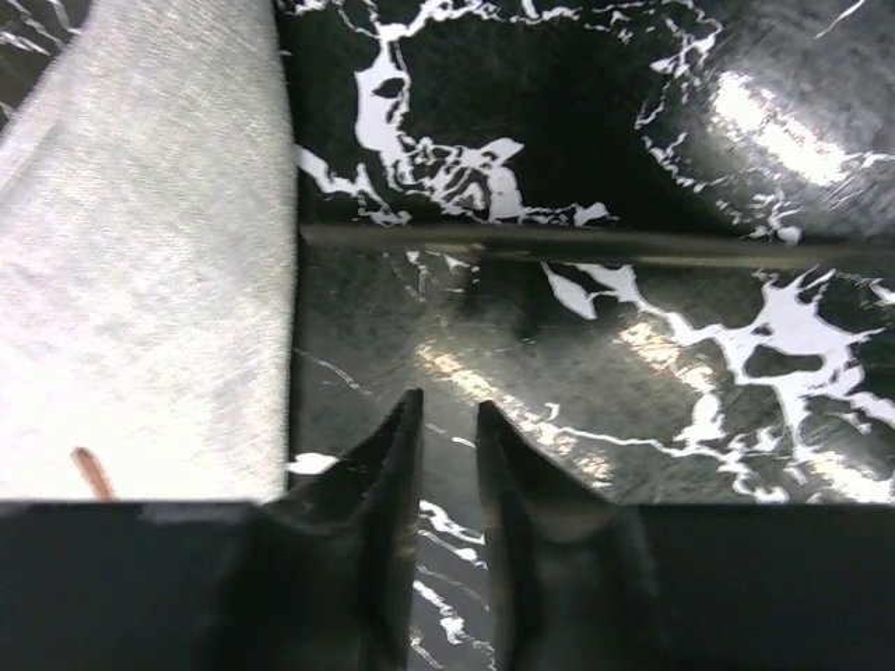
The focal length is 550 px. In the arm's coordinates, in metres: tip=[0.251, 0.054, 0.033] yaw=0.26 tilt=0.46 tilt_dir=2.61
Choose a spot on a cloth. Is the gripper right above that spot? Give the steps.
Cloth: at (147, 167)
Going straight down, the gripper lands at: (472, 366)
Gap right in the image ≈ -0.098 m
Gap up in the image ≈ 0.056 m
Image right, in the arm's axes = (cos(yaw), sin(yaw)) = (cos(0.26), sin(0.26)) = (0.966, 0.257)
Image up, in the arm's axes = (-sin(yaw), cos(yaw)) = (-0.257, 0.966)
Move = gap right × image right + gap up × image up = -0.098 × (0.966, 0.257) + 0.056 × (-0.257, 0.966) = (-0.109, 0.029) m
Target = tip + move = (0.251, 0.054) + (-0.109, 0.029) = (0.142, 0.083) m
Distance to move = √((-0.109)² + 0.029²) = 0.113 m
Lined up (within 0.02 m)? 0.113 ≥ 0.02, so no
